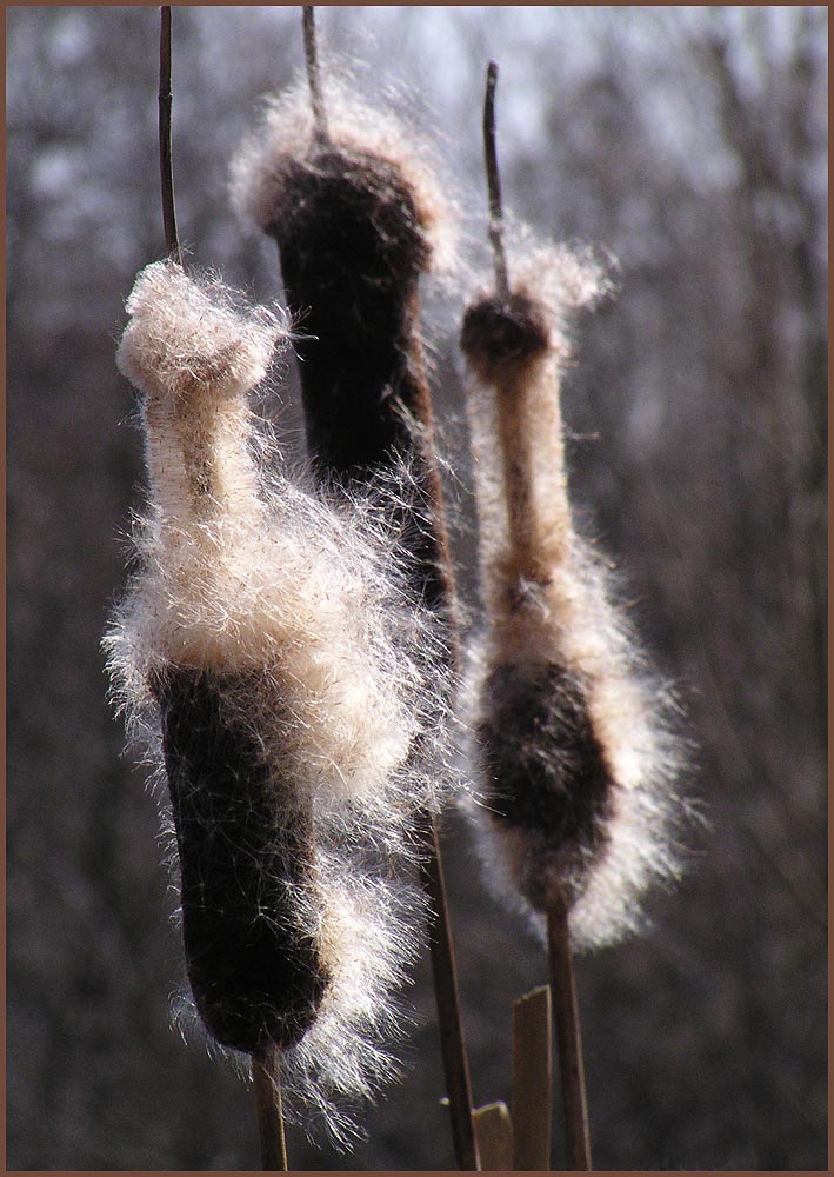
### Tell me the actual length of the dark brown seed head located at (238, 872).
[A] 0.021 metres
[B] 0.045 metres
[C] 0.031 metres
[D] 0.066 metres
D

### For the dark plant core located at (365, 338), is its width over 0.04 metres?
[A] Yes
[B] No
B

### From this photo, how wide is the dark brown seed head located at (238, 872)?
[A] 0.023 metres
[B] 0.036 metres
A

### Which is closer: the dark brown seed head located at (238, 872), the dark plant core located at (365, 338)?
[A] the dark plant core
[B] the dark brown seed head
B

